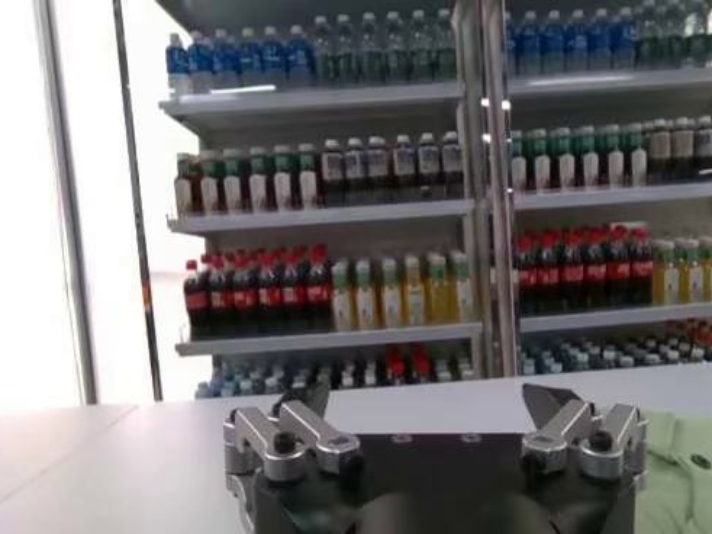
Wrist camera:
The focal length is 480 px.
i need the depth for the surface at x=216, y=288 140.6 centimeters.
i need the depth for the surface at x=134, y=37 192.4 centimeters.
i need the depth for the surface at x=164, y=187 194.8 centimeters.
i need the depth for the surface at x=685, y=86 136.7 centimeters.
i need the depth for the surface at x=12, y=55 201.7 centimeters.
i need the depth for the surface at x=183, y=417 63.9 centimeters.
